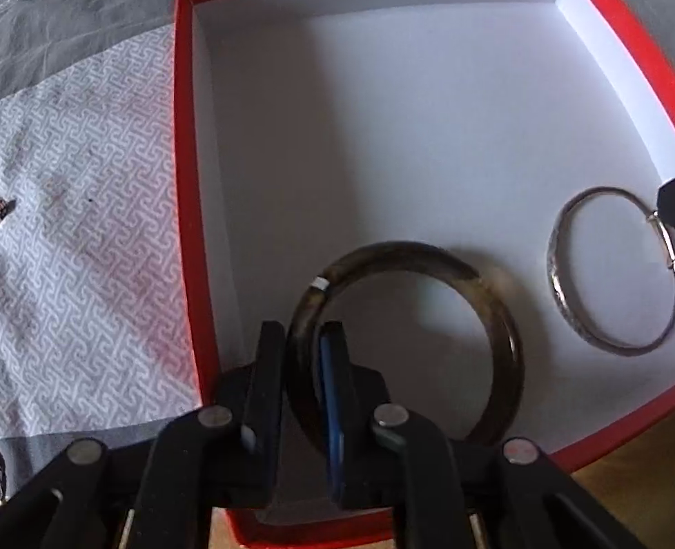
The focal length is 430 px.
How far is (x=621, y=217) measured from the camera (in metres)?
0.151

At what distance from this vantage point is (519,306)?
14.0 cm

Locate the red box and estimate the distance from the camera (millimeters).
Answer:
[183, 172], 113 millimeters

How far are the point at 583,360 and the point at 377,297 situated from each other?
81mm

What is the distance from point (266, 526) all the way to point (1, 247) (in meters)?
0.159

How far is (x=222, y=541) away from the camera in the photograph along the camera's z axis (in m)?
0.113

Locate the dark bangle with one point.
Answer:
(444, 262)

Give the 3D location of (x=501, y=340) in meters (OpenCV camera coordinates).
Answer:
(0.054, 0.023, 0.132)

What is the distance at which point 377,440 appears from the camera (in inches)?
3.03

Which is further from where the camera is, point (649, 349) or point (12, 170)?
point (12, 170)

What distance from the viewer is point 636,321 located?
0.138 m

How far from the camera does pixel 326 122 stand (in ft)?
0.520

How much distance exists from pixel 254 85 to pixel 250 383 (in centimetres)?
12.7

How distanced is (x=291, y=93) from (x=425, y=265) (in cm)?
8.9

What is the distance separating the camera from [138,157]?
155mm

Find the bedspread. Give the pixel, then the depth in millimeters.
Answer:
[30, 69], 179 millimeters

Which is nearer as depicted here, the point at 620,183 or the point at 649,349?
the point at 649,349

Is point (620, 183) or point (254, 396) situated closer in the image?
point (254, 396)

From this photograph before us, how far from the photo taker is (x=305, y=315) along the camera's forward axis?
125 millimetres

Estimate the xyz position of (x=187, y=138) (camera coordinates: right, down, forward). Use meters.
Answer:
(-0.047, -0.042, 0.121)
